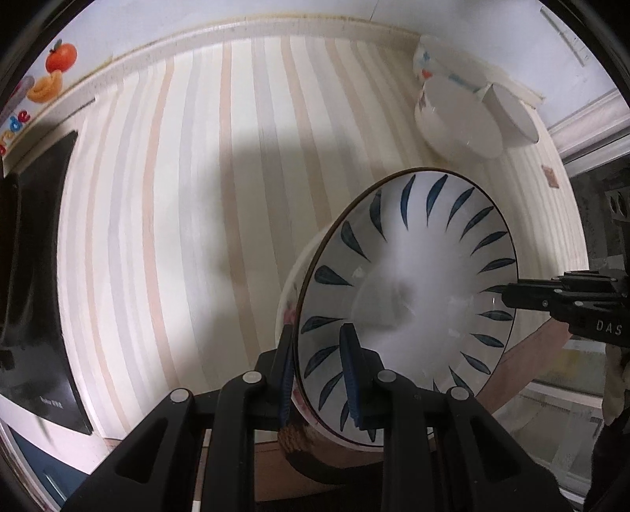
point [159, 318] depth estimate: 19 cm
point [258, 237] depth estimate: 21 cm
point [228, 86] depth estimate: 22 cm
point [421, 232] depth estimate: 15 cm
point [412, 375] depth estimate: 15 cm
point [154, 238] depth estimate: 20 cm
